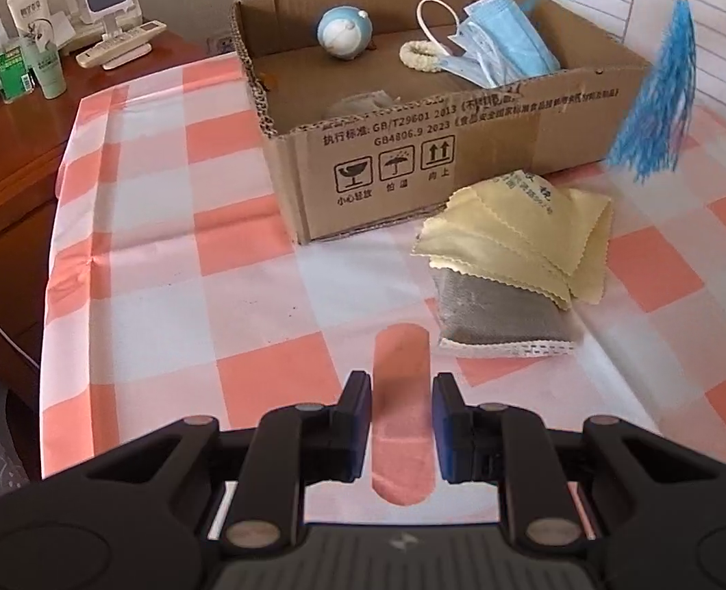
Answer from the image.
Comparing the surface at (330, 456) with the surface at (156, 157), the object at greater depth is the surface at (156, 157).
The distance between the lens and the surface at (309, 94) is 369 mm.
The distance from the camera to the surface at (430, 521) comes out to 191 mm.
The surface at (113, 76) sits 563 mm from the camera.
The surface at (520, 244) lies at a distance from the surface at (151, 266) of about 206 mm.
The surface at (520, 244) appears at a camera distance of 254 mm.
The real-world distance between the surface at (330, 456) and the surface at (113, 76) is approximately 643 mm.
